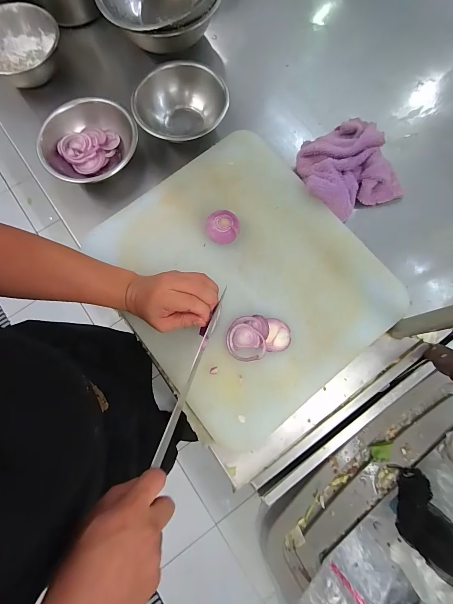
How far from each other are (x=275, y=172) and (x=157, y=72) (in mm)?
268

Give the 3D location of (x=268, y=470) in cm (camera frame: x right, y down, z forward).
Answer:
(5.9, 23.3, 40.3)

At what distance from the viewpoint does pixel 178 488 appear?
1.219 meters

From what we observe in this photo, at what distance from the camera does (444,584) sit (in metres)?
0.439

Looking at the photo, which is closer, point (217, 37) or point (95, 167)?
point (95, 167)

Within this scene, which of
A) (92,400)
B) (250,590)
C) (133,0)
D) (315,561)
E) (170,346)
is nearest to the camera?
(92,400)

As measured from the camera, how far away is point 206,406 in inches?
15.36

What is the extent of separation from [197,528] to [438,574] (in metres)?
0.958

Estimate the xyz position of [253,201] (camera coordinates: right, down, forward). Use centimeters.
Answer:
(4.3, -15.7, 45.7)

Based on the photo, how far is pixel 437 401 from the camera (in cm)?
52.6

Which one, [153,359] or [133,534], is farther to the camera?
[153,359]

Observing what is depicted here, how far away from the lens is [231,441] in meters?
0.390

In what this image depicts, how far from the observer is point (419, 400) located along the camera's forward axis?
0.528 meters

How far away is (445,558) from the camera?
1.450ft

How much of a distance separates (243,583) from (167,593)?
28.9cm

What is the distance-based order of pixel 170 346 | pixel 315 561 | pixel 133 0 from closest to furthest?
1. pixel 170 346
2. pixel 315 561
3. pixel 133 0

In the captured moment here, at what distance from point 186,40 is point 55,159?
32.0 centimetres

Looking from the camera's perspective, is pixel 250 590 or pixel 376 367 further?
pixel 250 590

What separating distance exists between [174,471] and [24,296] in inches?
45.99

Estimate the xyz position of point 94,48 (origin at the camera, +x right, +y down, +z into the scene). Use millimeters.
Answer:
(-265, -510, 587)

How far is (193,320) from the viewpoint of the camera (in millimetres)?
359

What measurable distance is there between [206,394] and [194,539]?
3.561 feet

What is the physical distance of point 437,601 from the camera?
0.441 m
